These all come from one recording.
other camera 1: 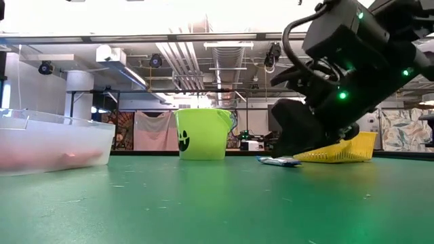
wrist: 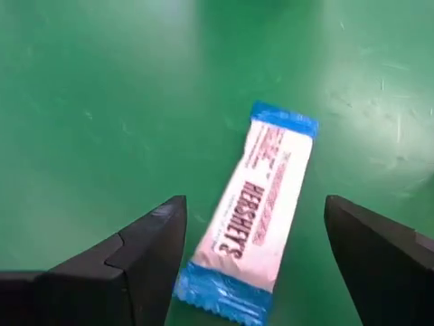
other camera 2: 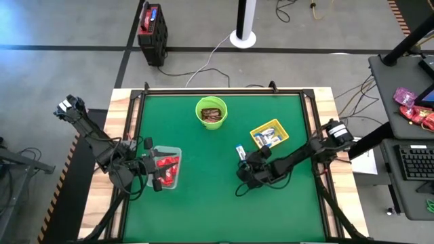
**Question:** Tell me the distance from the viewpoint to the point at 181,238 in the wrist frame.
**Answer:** Around 96 mm.

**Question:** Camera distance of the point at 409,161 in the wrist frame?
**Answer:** Around 148 mm.

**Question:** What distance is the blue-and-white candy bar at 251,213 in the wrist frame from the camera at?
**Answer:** Around 120 mm.

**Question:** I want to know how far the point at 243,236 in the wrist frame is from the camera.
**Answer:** Around 114 mm.

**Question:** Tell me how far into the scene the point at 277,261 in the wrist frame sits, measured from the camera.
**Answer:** Around 110 mm.

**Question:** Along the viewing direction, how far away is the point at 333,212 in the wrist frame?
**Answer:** Around 98 mm.

